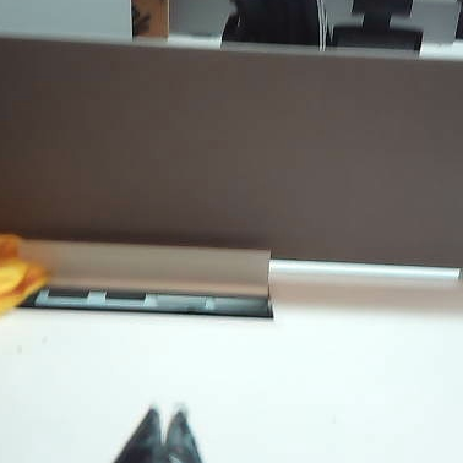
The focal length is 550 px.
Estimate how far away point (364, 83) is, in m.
0.752
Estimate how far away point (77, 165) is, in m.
0.802
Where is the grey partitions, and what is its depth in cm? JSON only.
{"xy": [208, 147], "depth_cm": 79.1}
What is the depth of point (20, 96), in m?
0.760
